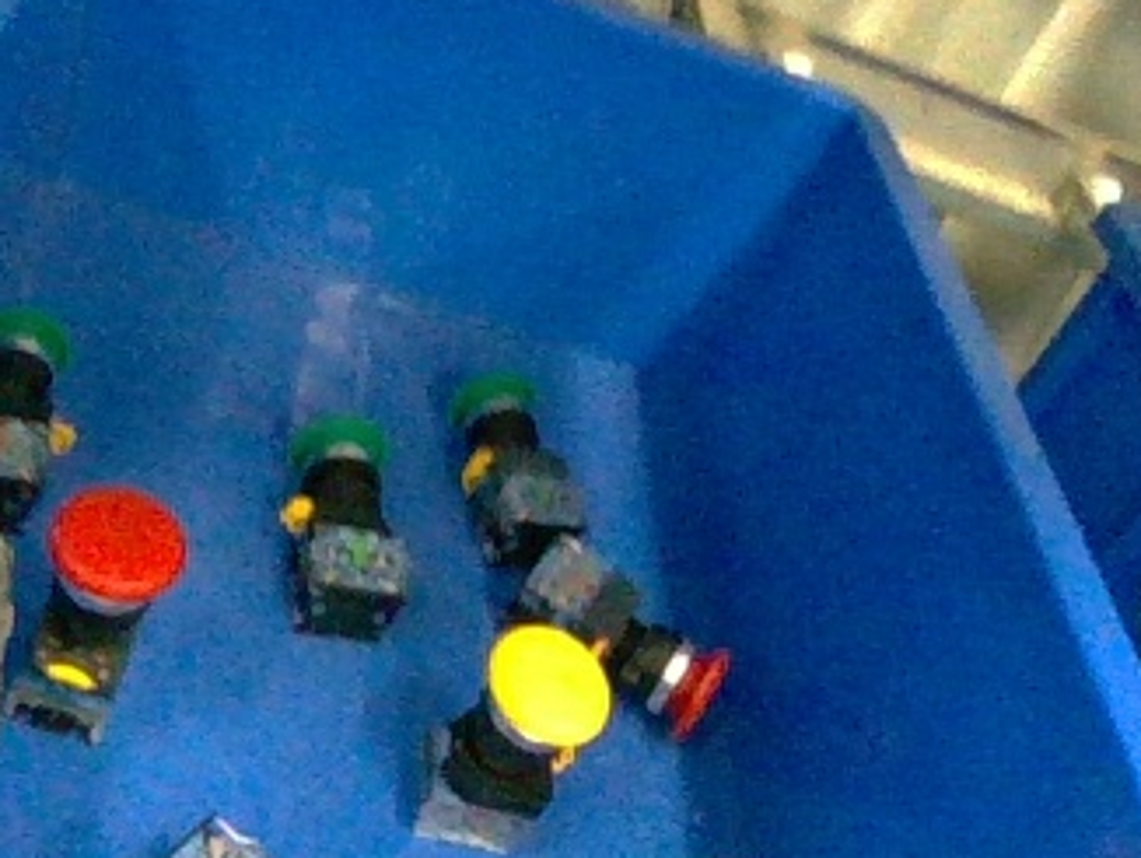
After rotating the frame by 180°, which direction from the red button at [113, 541], right or left, would you look to find the yellow button at [551, 688]?
a: right b: left
Answer: b
If this photo were rotated 360 degrees, which side would the blue box at [309, 155] be on, right or left?
a: right b: left
Answer: b
If this image loads line by line from the bottom up, which of the yellow button at [551, 688] or the red button at [113, 541] appears on screen first?
a: the red button b: the yellow button
Answer: b
If the red button at [113, 541] stays put and the yellow button at [551, 688] is nudged so they separate, which way is the yellow button at [551, 688] nudged, right or left, as the camera sees it?
a: right b: left
Answer: a
